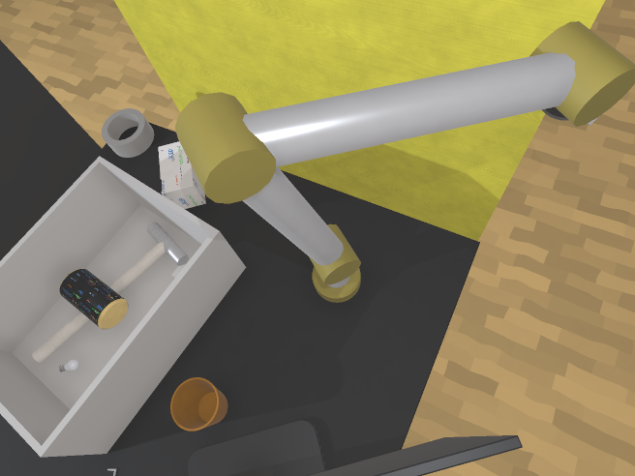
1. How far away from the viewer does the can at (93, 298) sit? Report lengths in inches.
31.6 inches
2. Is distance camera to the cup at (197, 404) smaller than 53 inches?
yes
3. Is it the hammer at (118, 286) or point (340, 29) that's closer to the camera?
point (340, 29)
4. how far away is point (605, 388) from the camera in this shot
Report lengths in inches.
52.1 inches
